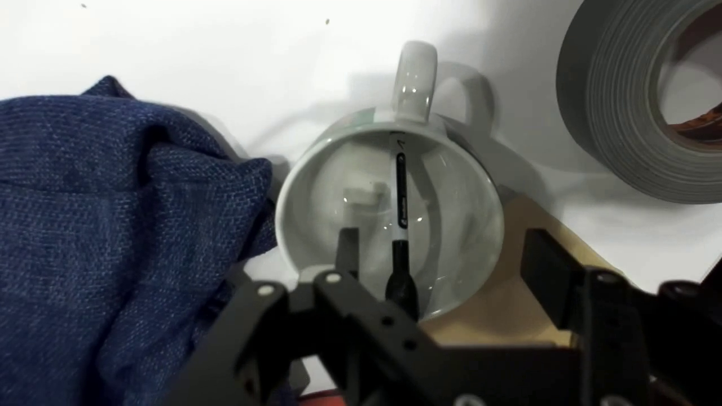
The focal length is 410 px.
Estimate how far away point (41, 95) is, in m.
0.261
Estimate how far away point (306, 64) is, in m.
0.266
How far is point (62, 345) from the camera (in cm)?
27.4
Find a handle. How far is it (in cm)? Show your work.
Location: (415, 79)
Endpoints: (395, 78), (435, 84)
Apparent size = sqrt((435 - 395)^2 + (84 - 78)^2) = 40 px
Real size ≈ 2.0 cm
Distance = focal length * real size / apparent size = 410 * 2.0 / 40 = 20.5 cm
